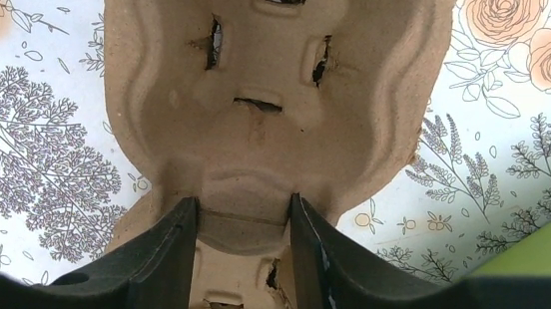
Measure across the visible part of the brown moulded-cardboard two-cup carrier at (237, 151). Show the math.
True span ≈ 10.0 cm
Opposite edges: (124, 151), (413, 151)
Span in pixels = 413 - 124 = 289 px
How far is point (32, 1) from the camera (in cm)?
18.4
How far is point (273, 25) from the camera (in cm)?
16.1
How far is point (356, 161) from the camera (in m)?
0.142
